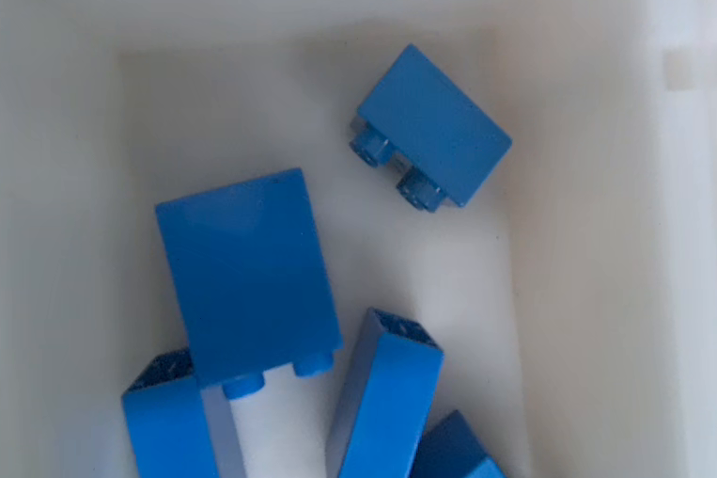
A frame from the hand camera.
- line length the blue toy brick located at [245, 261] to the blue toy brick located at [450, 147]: 5.1cm
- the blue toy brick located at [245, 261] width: 3.1cm
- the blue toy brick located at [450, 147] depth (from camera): 14.3cm
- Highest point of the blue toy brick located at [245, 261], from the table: 3.5cm
